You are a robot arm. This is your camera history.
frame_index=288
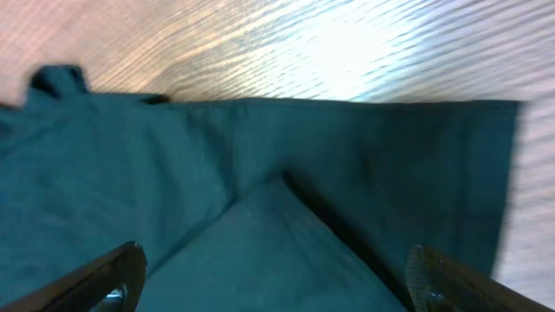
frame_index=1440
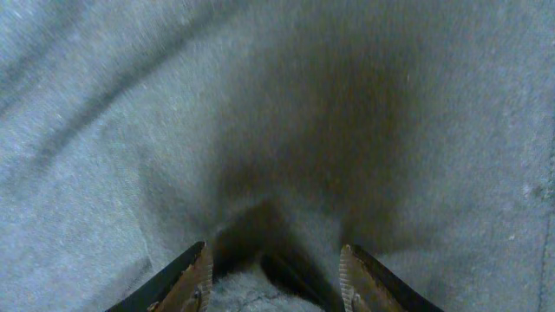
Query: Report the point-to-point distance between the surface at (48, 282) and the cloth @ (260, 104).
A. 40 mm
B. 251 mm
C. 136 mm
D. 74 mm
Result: C.
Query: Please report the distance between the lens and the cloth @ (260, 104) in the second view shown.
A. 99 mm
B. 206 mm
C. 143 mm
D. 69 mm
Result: A.
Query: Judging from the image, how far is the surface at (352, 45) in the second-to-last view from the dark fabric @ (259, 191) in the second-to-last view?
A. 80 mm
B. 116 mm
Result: B.
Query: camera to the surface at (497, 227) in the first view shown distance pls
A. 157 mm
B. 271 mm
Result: A.
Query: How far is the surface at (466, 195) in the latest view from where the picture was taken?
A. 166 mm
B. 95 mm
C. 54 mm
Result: B.
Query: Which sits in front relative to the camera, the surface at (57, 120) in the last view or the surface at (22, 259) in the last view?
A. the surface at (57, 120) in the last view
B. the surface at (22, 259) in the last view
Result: A.
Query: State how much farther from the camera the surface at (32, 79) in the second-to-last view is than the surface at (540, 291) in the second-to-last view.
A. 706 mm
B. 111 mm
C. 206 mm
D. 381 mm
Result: B.
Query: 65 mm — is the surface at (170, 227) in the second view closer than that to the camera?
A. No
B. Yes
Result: A.
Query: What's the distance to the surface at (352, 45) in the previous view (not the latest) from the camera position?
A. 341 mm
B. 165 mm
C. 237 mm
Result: B.
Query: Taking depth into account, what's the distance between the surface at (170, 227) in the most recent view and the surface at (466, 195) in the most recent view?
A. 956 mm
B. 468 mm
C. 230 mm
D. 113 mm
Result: D.
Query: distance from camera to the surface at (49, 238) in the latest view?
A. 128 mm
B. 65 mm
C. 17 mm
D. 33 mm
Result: A.
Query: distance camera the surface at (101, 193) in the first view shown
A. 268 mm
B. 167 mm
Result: A.
